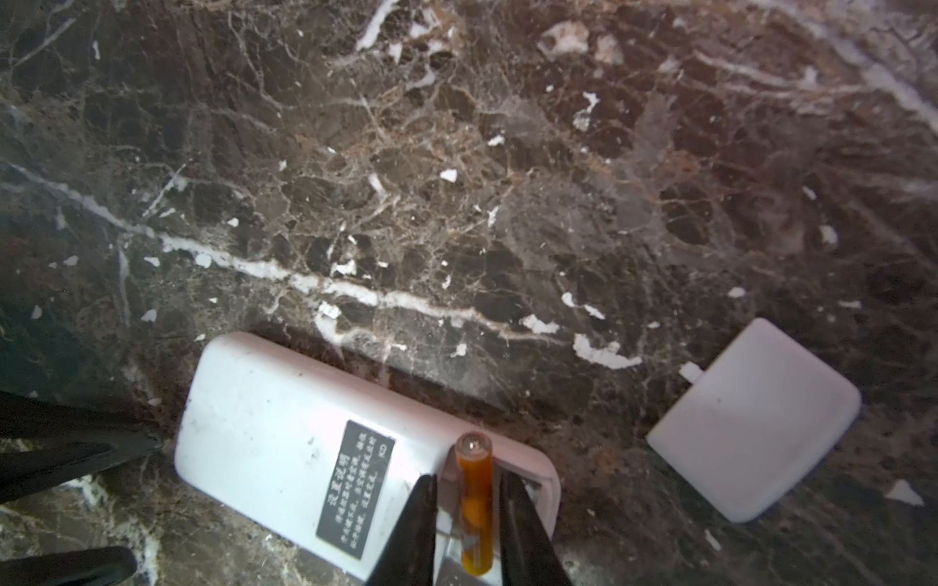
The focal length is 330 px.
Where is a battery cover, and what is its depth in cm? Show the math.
Location: (751, 421)
Edge pixels: (688, 482), (810, 353)
Apparent span = √((810 - 688)² + (482 - 353)²) = 178 px
True span ≈ 4.9 cm
Depth = focal length × true span / apparent span = 330 × 4.9 / 178 = 9.1 cm
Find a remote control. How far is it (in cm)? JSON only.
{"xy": [284, 431], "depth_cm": 11.1}
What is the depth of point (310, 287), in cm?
13.1
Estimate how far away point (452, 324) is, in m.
0.119
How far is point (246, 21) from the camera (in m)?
0.142
